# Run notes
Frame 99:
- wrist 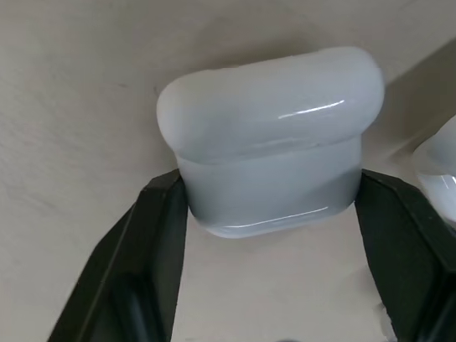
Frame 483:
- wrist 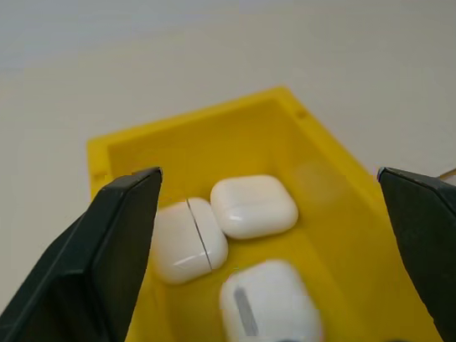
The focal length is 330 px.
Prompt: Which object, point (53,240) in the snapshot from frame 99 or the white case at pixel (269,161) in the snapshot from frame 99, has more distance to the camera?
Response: Point (53,240) in the snapshot from frame 99.

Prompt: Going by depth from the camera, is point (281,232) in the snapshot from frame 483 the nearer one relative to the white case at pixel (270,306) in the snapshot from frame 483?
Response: Nope.

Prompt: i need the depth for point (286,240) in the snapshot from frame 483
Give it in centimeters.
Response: 19.5 cm.

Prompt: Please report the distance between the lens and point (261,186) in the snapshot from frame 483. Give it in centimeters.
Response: 19.1 cm.

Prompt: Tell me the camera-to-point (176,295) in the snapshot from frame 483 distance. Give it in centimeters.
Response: 17.6 cm.

